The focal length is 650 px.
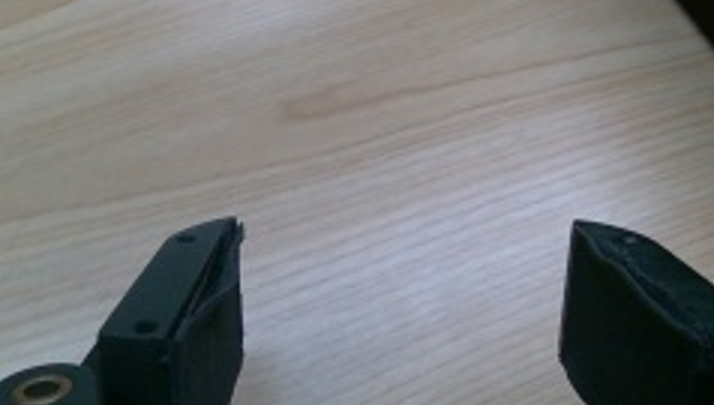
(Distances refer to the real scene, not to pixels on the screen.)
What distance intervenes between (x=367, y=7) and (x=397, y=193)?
5.6cm

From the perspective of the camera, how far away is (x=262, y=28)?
169 mm

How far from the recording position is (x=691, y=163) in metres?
0.163

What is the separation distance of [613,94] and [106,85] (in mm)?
127

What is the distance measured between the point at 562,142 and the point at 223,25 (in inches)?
3.57

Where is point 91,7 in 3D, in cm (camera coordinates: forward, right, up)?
(16.8, -6.8, 5.0)

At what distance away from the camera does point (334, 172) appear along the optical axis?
152 millimetres

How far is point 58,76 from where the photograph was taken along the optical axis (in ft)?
0.516

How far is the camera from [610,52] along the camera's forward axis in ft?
0.577

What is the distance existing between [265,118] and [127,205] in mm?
38

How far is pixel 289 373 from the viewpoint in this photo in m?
0.130

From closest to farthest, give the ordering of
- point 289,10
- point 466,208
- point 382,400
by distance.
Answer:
point 382,400 → point 466,208 → point 289,10

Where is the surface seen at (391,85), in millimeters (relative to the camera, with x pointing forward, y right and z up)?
(165, 9, 29)

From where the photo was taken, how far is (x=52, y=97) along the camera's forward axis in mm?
154

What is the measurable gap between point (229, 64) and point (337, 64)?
0.027 m

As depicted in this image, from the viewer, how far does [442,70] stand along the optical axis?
0.168 m

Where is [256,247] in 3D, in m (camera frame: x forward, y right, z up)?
(0.142, -0.022, -0.010)

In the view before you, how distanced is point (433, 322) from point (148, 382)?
8.0 centimetres

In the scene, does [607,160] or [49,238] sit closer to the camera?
[49,238]

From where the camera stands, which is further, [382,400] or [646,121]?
[646,121]

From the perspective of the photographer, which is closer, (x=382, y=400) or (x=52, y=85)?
(x=382, y=400)

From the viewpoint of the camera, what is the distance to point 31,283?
134 mm

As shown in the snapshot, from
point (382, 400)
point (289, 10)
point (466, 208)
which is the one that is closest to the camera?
point (382, 400)
